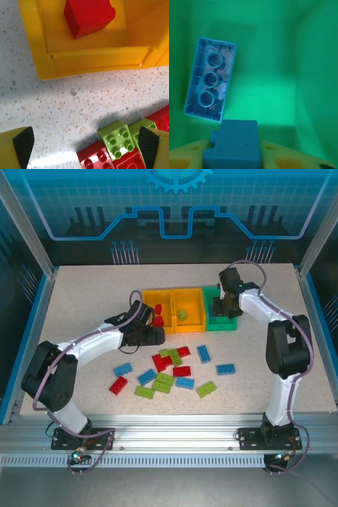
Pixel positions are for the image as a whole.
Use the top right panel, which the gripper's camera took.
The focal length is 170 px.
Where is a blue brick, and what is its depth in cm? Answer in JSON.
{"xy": [235, 145], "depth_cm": 7.6}
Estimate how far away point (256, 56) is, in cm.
15.3
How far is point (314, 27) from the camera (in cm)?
11.1
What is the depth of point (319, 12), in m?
0.103
